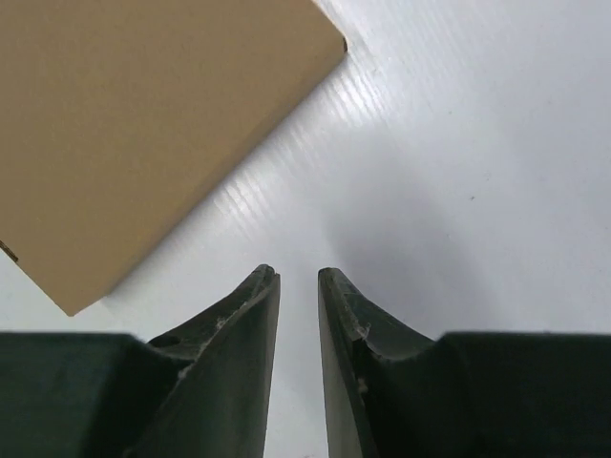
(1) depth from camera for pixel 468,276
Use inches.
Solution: I'd say 8.0 inches.
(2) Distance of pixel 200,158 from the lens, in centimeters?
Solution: Estimated at 17.5 centimeters.
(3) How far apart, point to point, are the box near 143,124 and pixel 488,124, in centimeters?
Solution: Looks like 16.7 centimeters.
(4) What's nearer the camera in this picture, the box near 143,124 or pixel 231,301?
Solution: It looks like pixel 231,301 is nearer.
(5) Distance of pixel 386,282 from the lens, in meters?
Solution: Roughly 0.210 meters.
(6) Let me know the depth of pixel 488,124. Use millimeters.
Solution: Its depth is about 185 millimeters.
